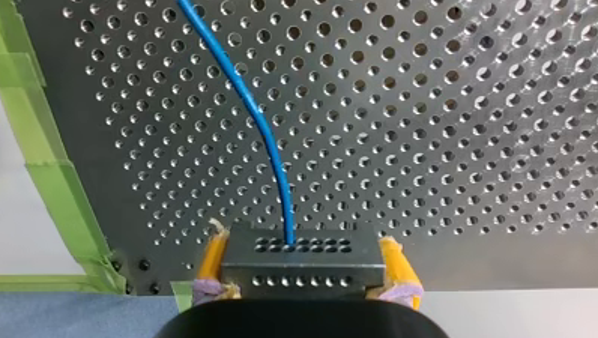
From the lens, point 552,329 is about 0.41 meters away.
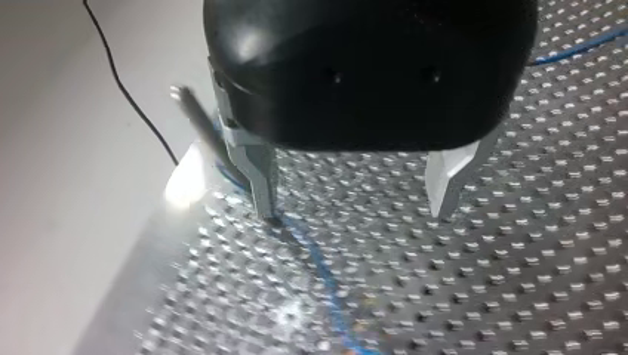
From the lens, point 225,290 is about 0.36 meters away.
